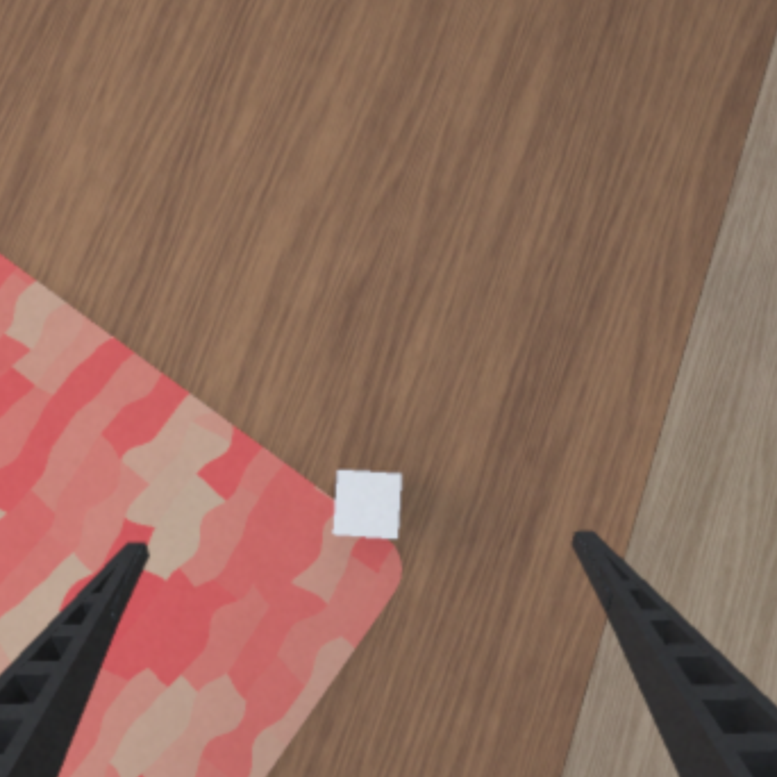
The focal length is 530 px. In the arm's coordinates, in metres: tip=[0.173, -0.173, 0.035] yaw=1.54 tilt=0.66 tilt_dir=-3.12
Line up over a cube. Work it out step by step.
Cube: pixel (366, 503)
Where the gripper would land, going straight down: (371, 519)
Error right in the image: about -0.001 m
Error up in the image: about 0.007 m
Image right, in the arm's axes = (cos(yaw), sin(yaw)) = (cos(1.54), sin(1.54)) = (0.031, 1.000)
Image up, in the arm's axes = (-sin(yaw), cos(yaw)) = (-1.000, 0.031)
Move = error right * image right + error up * image up = -0.001 * (0.031, 1.000) + 0.007 * (-1.000, 0.031) = (-0.007, -0.001) m
Goal = tip + move = (0.173, -0.173) + (-0.007, -0.001) = (0.166, -0.174) m
Distance to move = sqrt((-0.007)^2 + (-0.001)^2) = 0.007 m
Lined up before the move (within 0.02 m)? 0.007 < 0.02, so yes
